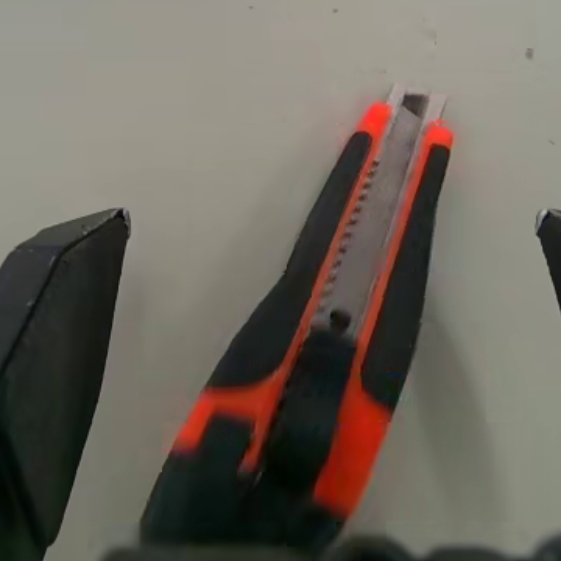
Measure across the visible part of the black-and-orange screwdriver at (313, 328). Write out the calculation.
Actual size: about 3.4 cm
Edges: (259, 303), (407, 373)
Size in pixels = sqrt((407 - 259)^2 + (373 - 303)^2) = 164 px
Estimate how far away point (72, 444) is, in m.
0.07
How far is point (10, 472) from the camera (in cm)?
6.2
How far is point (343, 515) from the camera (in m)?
0.11
